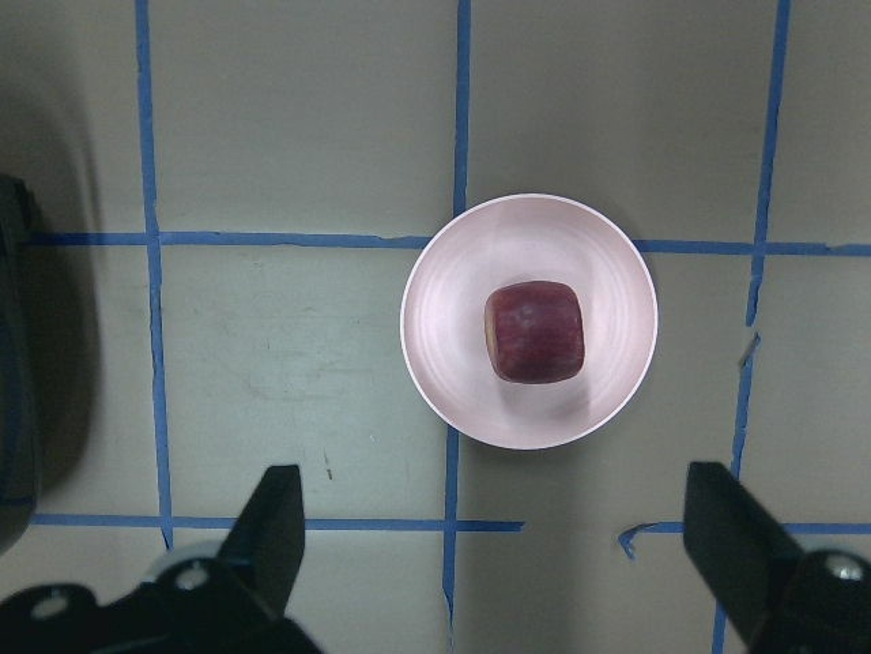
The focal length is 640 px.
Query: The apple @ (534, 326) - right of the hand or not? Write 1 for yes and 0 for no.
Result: 1
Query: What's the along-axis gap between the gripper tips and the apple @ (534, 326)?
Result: 27.2 cm
